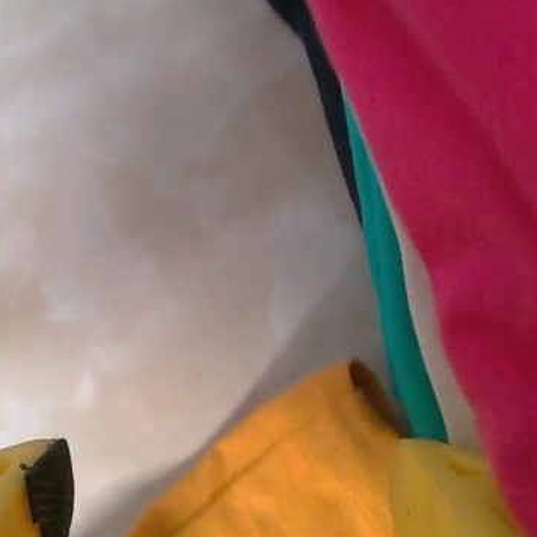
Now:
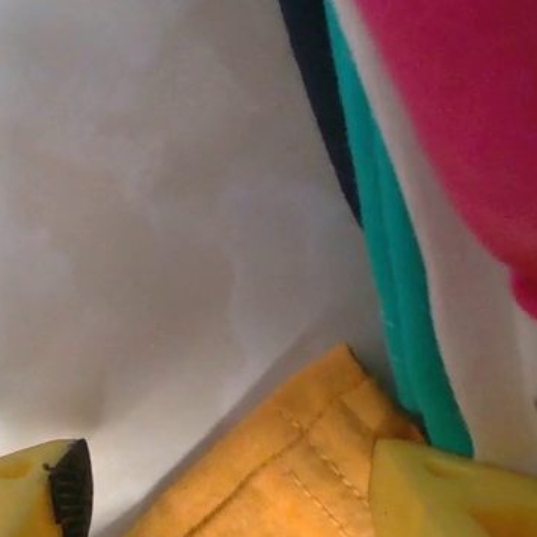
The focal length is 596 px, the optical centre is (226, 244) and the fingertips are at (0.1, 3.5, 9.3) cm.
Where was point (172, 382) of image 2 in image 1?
[223, 357]
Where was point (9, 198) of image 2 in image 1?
[118, 216]
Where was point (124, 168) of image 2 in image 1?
[200, 198]
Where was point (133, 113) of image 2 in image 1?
[210, 160]
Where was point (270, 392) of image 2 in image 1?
[292, 380]
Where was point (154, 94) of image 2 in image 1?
[227, 148]
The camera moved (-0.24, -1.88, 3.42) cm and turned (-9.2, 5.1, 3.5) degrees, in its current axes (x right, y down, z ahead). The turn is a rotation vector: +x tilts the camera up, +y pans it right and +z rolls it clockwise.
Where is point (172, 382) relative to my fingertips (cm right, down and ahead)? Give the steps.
Match in image 1: (223, 357)
Lens distortion: small
Without the rotation = (223, 357) rotated by (9.2, -5.1, -3.5) degrees = (174, 262)
Shift in y = 262 - 382 = -120 px
Pixels from centre = 262 - 244 = 18 px
Depth = (focal length · move down - pixels from centre · move ahead) / shift = (596 · (-1.88) - 18 · 3.42) / (-120) = (-1120.48 - 61.56) / (-120) = -1182.04 / (-120) = 9.9 cm
Right of the camera = (x - centre x) · depth / focal length = (172 - 226) · 9.9 / 596 = -0.9 cm
Down from the camera = (y - centre y) · depth / focal length = (382 - 244) · 9.9 / 596 = 2.3 cm
From the fingertips = (right, down, depth) - fingertips = (-0.9, 2.3, 9.9) - (0.1, 3.5, 9.3) = (-1.0, -1.2, 0.6) cm
Between the fingers? maybe
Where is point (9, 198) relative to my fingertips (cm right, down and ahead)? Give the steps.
Match in image 1: (118, 216)
Lens distortion: small
Without the rotation = (118, 216) rotated by (9.2, -5.1, -3.5) degrees = (55, 126)
Shift in y = 126 - 198 = -72 px
Pixels from centre = 126 - 244 = -118 px
Depth = (focal length · move down - pixels from centre · move ahead) / shift = (596 · (-1.88) - (-118) · 3.42) / (-72) = (-1120.48 - (-403.56)) / (-72) = -716.92 / (-72) = 10.0 cm
Right of the camera = (x - centre x) · depth / focal length = (9 - 226) · 10.0 / 596 = -3.6 cm
Down from the camera = (y - centre y) · depth / focal length = (198 - 244) · 10.0 / 596 = -0.8 cm
From the fingertips = (right, down, depth) - fingertips = (-3.6, -0.8, 10.0) - (0.1, 3.5, 9.3) = (-3.7, -4.3, 0.7) cm
Between the fingers? no
